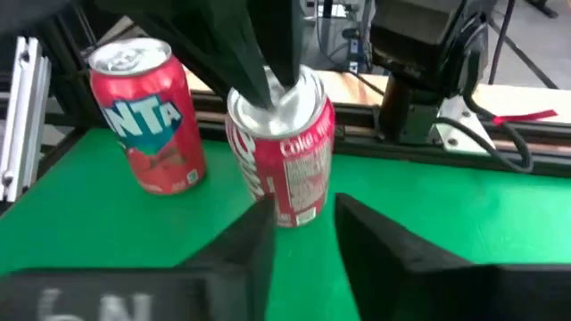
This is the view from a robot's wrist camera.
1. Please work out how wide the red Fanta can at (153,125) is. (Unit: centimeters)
6.1 cm
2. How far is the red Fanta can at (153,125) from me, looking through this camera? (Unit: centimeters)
20.7 cm
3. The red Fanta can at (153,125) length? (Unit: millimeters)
129 mm
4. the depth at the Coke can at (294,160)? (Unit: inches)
6.1 in
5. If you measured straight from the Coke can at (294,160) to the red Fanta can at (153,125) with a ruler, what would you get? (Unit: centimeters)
11.5 cm
